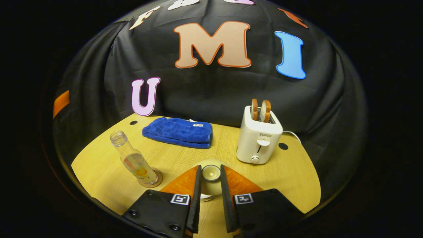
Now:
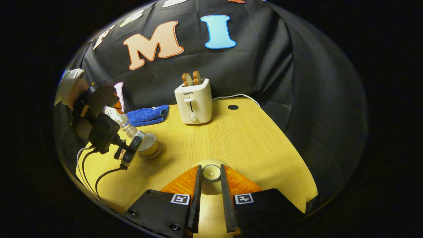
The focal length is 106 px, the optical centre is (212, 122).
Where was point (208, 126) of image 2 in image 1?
[263, 168]
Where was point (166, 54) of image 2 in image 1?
[228, 62]
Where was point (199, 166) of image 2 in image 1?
on the gripper
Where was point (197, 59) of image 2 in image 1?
[262, 81]
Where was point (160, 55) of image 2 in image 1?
[220, 60]
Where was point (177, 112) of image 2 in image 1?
[227, 140]
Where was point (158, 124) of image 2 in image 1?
[203, 150]
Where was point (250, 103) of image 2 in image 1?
[297, 144]
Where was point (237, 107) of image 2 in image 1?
[287, 147]
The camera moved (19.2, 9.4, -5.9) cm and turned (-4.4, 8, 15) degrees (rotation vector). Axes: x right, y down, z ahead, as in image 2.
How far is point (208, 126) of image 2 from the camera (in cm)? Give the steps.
In image 1: (263, 168)
Lens distortion: too large to triangulate
Depth by eye ≈ 40.5 cm
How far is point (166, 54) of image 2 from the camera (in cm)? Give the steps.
In image 1: (228, 62)
Lens distortion: too large to triangulate
Depth by eye ≈ 44.4 cm
